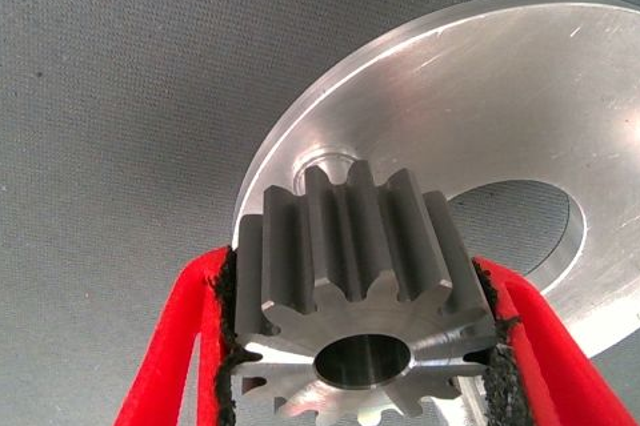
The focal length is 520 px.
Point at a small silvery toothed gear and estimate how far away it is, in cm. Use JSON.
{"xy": [363, 308], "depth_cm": 7.3}
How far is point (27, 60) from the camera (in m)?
0.102
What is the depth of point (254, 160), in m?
0.119
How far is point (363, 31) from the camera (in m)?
0.106
